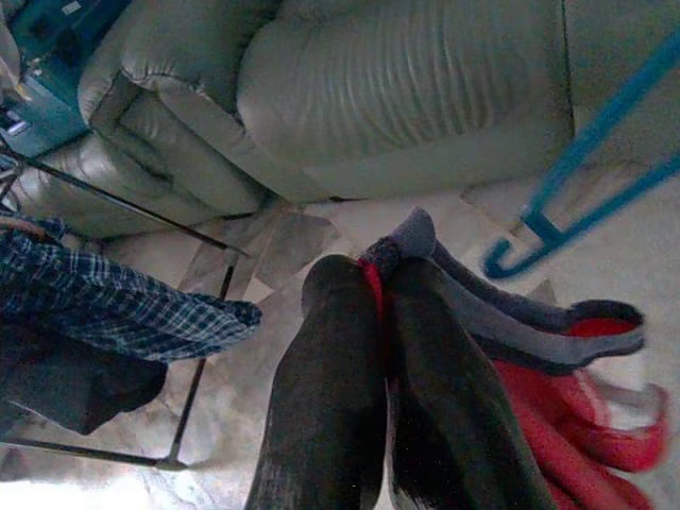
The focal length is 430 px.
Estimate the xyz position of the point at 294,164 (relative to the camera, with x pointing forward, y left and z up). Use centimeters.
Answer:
(82.7, 9.2, 17.1)

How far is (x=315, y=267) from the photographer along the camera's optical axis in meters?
0.091

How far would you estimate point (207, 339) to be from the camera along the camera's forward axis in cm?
53.2

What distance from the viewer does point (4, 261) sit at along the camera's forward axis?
1.275ft

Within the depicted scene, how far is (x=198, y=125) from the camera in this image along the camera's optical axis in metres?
0.864

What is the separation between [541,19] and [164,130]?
0.746 metres

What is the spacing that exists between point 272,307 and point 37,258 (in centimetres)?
62.0

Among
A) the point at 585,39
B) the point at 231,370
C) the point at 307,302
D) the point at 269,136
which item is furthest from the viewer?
the point at 231,370

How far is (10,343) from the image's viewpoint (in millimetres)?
343

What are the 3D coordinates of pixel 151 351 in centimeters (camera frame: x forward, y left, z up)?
(51.8, 23.3, -12.0)

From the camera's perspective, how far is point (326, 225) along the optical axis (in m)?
1.026

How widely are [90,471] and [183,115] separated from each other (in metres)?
0.860

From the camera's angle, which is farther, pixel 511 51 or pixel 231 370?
pixel 231 370

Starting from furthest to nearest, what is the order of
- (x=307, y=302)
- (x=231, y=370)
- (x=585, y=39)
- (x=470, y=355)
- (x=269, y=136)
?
(x=231, y=370) > (x=269, y=136) > (x=585, y=39) > (x=307, y=302) > (x=470, y=355)

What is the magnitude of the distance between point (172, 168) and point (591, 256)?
0.908m

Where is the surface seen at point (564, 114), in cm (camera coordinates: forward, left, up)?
(60.3, -31.6, 19.7)

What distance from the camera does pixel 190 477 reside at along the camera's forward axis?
34.23 inches

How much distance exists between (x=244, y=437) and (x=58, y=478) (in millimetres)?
568

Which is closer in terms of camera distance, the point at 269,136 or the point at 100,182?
the point at 269,136

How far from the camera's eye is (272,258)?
105.6 centimetres

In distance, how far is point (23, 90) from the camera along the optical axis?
908mm

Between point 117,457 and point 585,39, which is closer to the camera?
point 585,39

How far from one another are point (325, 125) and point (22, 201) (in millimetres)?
998
